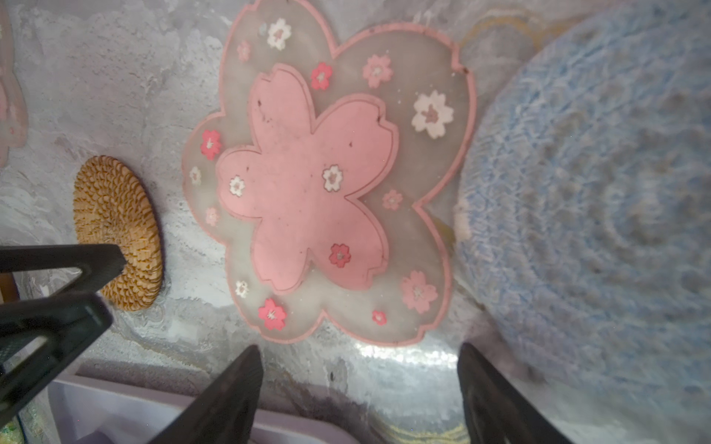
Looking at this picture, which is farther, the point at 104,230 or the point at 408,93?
the point at 104,230

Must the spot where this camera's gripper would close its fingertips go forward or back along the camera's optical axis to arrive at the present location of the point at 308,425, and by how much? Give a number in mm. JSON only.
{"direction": "forward", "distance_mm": 30}

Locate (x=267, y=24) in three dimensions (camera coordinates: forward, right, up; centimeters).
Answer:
(11.2, -3.9, 8.1)

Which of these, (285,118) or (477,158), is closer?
(477,158)

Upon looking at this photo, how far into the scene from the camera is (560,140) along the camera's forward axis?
0.243 ft

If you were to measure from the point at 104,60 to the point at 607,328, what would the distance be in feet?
0.948

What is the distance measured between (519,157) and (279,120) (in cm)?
9.8

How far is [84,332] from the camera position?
8.9cm

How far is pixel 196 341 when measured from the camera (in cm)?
16.9

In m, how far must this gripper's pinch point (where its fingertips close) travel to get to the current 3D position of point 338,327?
0.027

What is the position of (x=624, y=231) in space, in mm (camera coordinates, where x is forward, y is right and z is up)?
(71, 77, -4)

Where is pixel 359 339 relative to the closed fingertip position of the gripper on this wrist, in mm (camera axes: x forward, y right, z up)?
(22, 1, -3)

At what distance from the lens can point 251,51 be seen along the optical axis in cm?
11.8

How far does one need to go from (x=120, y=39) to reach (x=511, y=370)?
265 millimetres

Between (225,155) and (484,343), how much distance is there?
5.71 inches

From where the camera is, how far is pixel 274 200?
0.124 meters

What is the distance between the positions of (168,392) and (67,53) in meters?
0.246

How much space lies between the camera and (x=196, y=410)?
2.60 inches

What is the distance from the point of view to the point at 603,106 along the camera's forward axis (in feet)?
0.226

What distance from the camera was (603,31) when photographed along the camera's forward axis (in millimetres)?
67

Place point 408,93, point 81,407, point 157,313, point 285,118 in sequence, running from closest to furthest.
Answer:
1. point 408,93
2. point 285,118
3. point 157,313
4. point 81,407

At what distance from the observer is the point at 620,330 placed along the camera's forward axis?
0.076 m

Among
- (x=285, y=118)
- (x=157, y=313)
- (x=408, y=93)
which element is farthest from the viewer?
(x=157, y=313)

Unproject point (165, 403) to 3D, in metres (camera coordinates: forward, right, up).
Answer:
(0.173, -0.131, -0.120)

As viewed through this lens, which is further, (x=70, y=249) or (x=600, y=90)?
(x=70, y=249)

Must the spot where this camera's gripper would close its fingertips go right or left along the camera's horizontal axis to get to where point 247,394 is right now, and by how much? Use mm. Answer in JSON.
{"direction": "left", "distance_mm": 38}

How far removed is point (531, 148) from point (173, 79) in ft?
0.586
